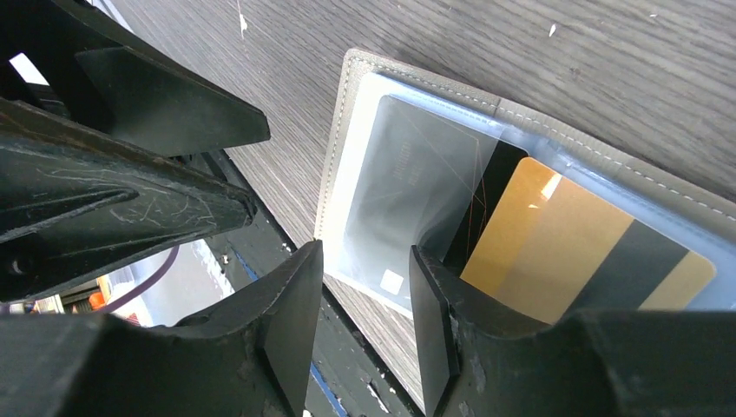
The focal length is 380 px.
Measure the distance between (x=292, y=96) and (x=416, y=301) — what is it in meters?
0.146

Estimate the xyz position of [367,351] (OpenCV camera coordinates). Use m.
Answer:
(-0.001, 0.081, 0.216)

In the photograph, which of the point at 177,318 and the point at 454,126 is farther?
the point at 177,318

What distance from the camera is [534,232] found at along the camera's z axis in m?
0.115

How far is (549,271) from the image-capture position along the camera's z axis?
11.5 centimetres

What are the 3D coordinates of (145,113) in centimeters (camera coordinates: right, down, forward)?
(-9.3, -4.0, 15.4)

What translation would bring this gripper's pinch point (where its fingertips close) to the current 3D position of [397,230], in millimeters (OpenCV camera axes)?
(14, -9, 2)

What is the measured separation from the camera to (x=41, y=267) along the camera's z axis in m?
0.121

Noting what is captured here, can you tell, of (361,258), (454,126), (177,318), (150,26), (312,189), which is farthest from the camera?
(177,318)

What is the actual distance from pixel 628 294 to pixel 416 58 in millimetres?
110

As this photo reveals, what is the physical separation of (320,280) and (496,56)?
0.102m

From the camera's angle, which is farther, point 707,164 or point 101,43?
point 101,43

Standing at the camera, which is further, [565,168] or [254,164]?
[254,164]

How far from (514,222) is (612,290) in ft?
0.106

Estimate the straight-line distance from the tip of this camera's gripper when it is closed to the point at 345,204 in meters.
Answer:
0.022

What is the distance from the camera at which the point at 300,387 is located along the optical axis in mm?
107

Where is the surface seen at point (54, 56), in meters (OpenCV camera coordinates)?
(-0.117, -0.057, 0.138)

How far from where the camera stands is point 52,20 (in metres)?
0.130

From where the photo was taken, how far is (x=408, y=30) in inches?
5.92

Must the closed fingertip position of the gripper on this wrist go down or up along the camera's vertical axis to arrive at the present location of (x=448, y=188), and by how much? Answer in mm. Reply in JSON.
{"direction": "up", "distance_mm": 25}

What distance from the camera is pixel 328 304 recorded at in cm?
23.3

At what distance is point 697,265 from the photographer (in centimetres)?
9.4

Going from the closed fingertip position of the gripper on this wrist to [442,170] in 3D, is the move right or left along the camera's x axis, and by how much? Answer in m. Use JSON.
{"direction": "right", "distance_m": 0.029}

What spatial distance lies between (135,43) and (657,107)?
6.94 inches

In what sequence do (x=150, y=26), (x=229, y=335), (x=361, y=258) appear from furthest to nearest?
1. (x=150, y=26)
2. (x=361, y=258)
3. (x=229, y=335)

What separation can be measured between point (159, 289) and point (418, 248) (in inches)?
21.52

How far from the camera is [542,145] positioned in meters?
0.115
